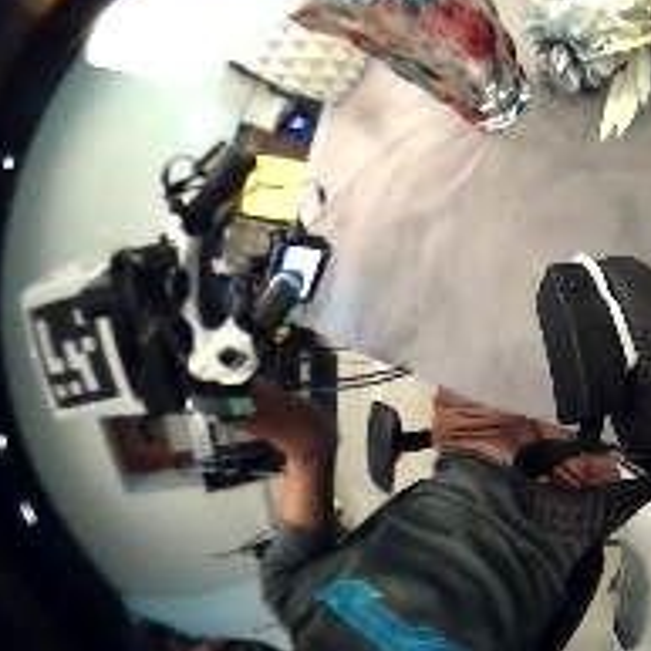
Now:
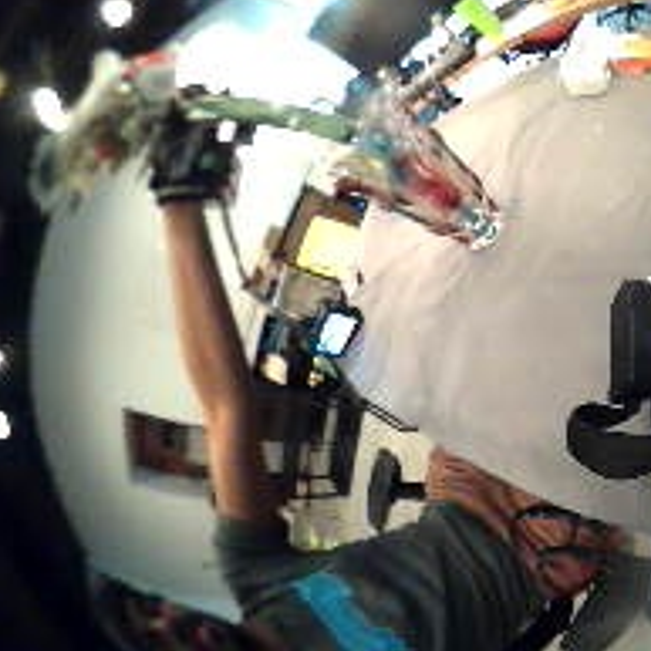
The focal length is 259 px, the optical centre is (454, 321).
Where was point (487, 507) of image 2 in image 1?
[514, 453]
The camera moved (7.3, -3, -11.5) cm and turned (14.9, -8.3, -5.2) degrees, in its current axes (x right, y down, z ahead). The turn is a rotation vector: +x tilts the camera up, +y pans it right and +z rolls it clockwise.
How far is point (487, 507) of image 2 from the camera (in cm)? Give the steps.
In image 1: (514, 453)
Lens distortion: too large to triangulate
Depth by eye: about 41.9 cm
